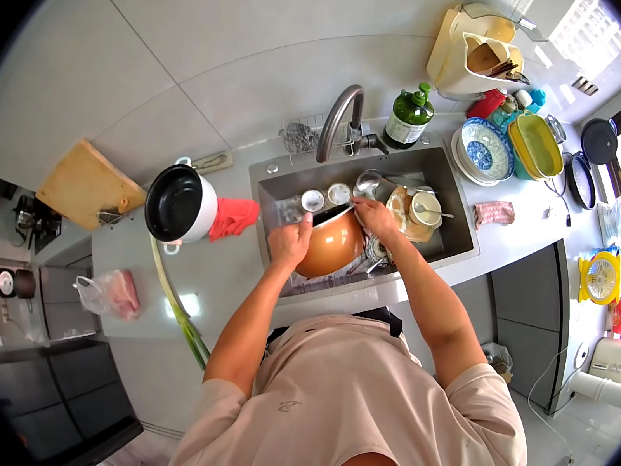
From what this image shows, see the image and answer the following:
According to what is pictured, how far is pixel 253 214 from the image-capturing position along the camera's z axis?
0.685m

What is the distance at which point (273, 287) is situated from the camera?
1.473 feet

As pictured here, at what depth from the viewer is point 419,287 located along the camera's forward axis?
0.404 metres

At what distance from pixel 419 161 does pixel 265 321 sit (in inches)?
33.17

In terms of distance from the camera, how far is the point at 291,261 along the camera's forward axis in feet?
1.551

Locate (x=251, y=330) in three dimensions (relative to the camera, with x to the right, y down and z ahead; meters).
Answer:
(-0.104, 0.169, 0.382)

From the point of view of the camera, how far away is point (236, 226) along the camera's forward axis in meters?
0.674

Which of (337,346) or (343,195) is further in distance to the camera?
(343,195)

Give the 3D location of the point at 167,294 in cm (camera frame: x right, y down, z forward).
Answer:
(-48.0, 20.3, 67.4)

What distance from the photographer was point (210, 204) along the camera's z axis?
25.03 inches

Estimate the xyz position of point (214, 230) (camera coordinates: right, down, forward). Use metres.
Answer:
(-0.289, -0.007, 0.680)

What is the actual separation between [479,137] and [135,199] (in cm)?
120.5

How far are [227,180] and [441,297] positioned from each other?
685 mm

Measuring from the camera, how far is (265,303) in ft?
1.408

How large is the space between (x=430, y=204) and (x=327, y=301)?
51.6cm

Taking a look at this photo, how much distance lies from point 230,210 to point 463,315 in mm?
660

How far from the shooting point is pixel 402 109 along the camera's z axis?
536mm

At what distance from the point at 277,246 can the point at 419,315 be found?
316 millimetres

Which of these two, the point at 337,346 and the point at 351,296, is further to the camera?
the point at 351,296

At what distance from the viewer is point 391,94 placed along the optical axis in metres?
0.593
